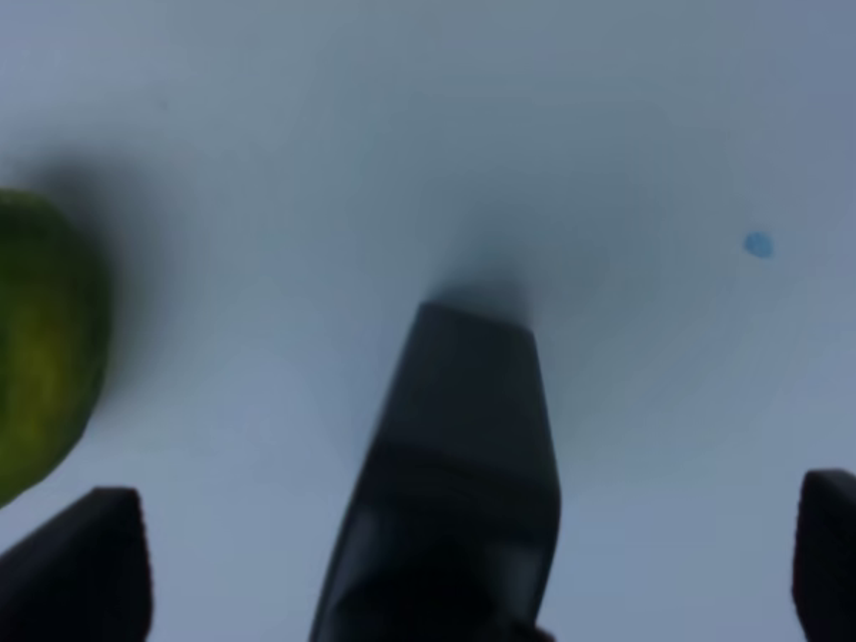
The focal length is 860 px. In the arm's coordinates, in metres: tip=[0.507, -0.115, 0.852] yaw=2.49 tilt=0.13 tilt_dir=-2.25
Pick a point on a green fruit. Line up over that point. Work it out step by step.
Green fruit: pixel (47, 281)
Going straight down, the gripper lands at: (466, 446)
Error right in the picture ≈ -0.095 m
Error up in the picture ≈ 0.014 m
Picture right, in the arm's axes = (cos(yaw), sin(yaw)) = (cos(2.49), sin(2.49)) = (-0.795, 0.606)
Picture up, in the arm's axes = (-sin(yaw), cos(yaw)) = (-0.606, -0.795)
Move = error right × picture right + error up × picture up = -0.095 × (-0.795, 0.606) + 0.014 × (-0.606, -0.795) = (0.067, -0.069) m
Target = tip + move = (0.507, -0.115) + (0.067, -0.069) = (0.574, -0.184) m
Length of the move = √(0.067² + (-0.069)²) = 0.096 m
Already lined up (within 0.02 m)? 0.096 ≥ 0.02, so no
